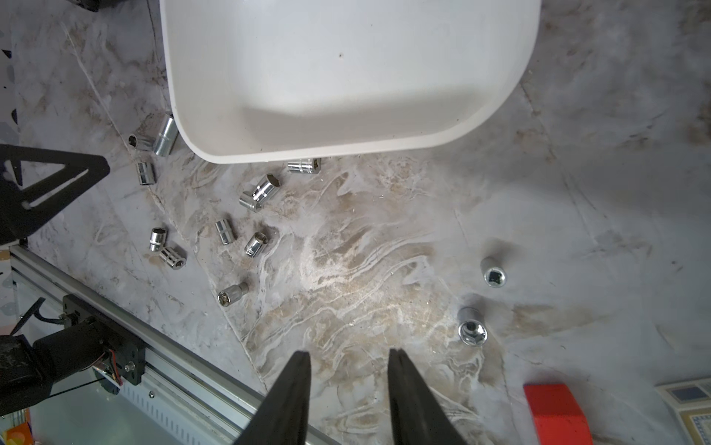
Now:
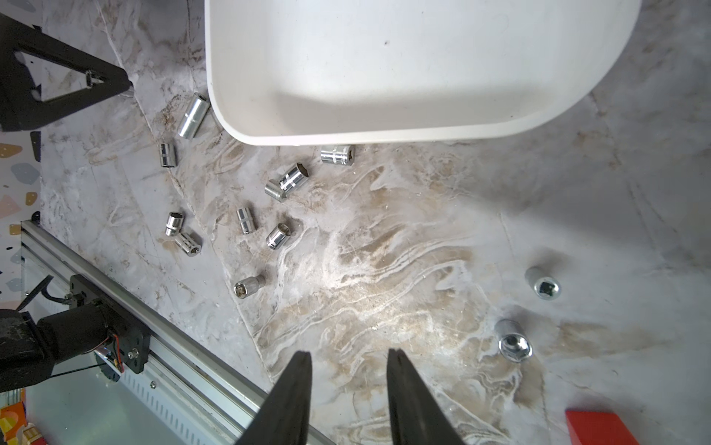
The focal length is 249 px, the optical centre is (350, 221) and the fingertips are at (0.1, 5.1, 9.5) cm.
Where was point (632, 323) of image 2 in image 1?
[574, 302]
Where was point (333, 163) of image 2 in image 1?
[301, 172]
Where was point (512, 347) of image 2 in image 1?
[471, 332]
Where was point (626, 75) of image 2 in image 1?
[554, 76]
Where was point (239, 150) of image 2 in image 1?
[213, 165]
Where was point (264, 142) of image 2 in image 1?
[229, 161]
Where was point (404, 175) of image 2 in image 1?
[366, 180]
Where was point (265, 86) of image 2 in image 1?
[231, 103]
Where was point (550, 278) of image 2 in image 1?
[498, 268]
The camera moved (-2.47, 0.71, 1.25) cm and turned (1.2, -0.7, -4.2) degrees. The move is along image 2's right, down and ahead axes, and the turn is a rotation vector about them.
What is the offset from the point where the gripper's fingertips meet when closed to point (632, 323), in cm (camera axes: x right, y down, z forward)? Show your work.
In image 1: (574, 302)
Lens distortion: small
Without the rotation = (574, 302) rotated by (-1.2, 0.7, 4.2) degrees = (574, 325)
Disparity in x = 574 - 632 = -58 px
Pixels from centre = 574 - 350 = 224 px
Depth = (focal length * move right - pixels from centre * move ahead) / disparity = (249 * (-2.47) - 224 * 1.25) / (-58) = (-615.03 - 280) / (-58) = -895.03 / (-58) = 15.4 cm
Right of the camera ~ 17.5 cm
Down from the camera ~ 5.9 cm
Offset = (right, down, depth) - fingertips = (17.5, 5.9, 15.4) - (0.1, 5.1, 9.5) = (17.4, 0.8, 5.9) cm
Would the fingertips close on that exact spot? no
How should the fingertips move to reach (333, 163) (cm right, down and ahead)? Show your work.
In image 1: (301, 172)
Lens distortion: small
Without the rotation = (301, 172) rotated by (-1.2, 0.7, 4.2) degrees = (308, 174)
Disparity in x = 308 - 333 = -25 px
Pixels from centre = 308 - 350 = -42 px
Depth = (focal length * move right - pixels from centre * move ahead) / disparity = (249 * (-2.47) - (-42) * 1.25) / (-25) = (-615.03 - (-52.5)) / (-25) = -562.53 / (-25) = 22.5 cm
Right of the camera ~ -1.5 cm
Down from the camera ~ -4.9 cm
Offset = (right, down, depth) - fingertips = (-1.5, -4.9, 22.5) - (0.1, 5.1, 9.5) = (-1.6, -10.0, 13.0) cm
Would the fingertips close on that exact spot? no
